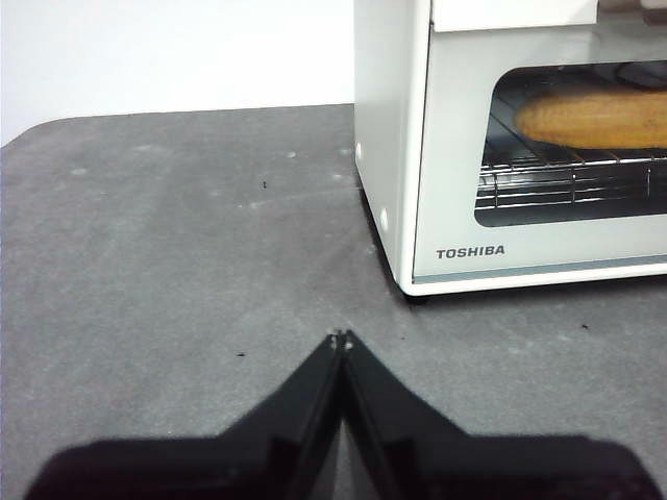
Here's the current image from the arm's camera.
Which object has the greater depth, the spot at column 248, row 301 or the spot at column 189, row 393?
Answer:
The spot at column 248, row 301.
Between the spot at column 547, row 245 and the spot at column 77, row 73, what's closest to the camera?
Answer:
The spot at column 547, row 245.
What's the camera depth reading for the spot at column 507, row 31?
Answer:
Around 0.210 metres.
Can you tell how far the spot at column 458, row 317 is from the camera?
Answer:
Around 0.310 metres.
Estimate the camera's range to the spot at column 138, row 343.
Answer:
Around 0.294 metres.
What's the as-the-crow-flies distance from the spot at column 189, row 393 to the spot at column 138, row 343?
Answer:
Around 0.057 metres.
